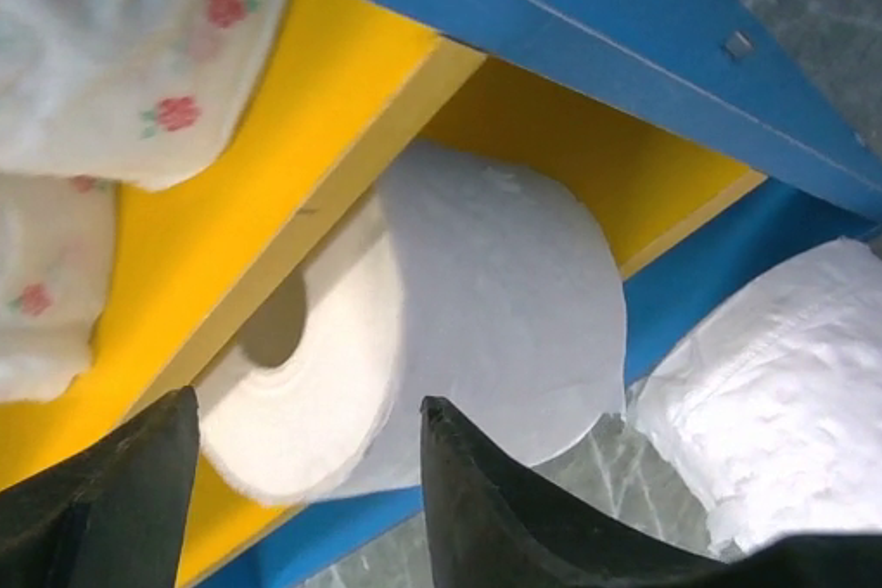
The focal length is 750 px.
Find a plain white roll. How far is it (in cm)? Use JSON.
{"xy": [453, 320], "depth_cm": 18.5}
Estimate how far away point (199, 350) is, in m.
0.192
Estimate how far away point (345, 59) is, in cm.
14.3
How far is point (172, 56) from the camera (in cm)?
14.9
